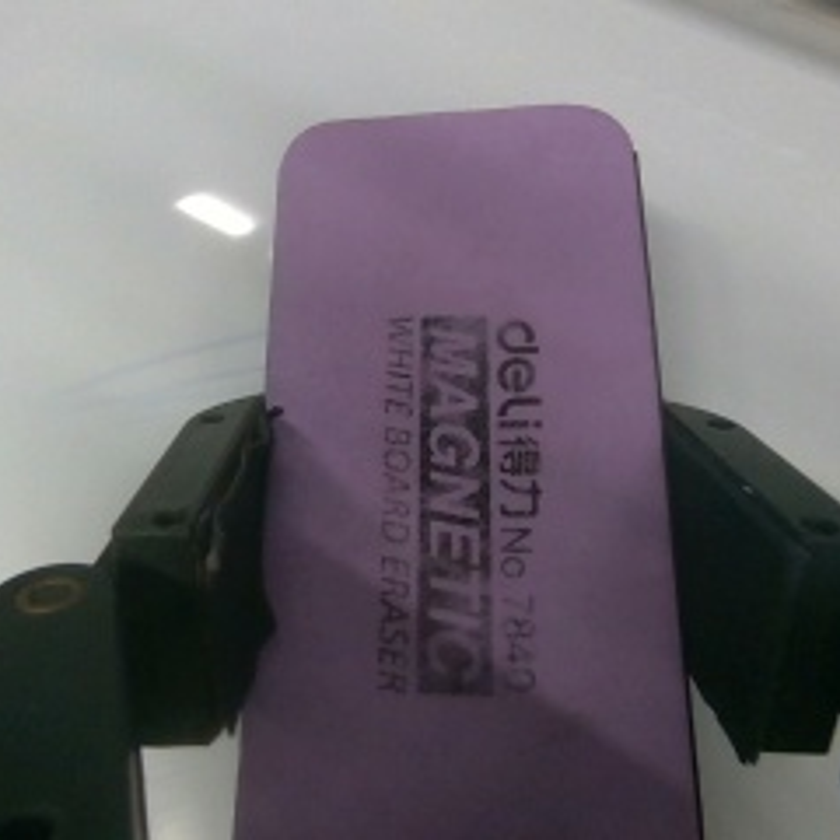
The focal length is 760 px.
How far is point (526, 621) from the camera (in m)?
0.080
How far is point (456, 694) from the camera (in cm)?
7.9
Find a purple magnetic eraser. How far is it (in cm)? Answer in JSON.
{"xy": [467, 708], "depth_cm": 7.8}
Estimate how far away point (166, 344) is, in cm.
13.1
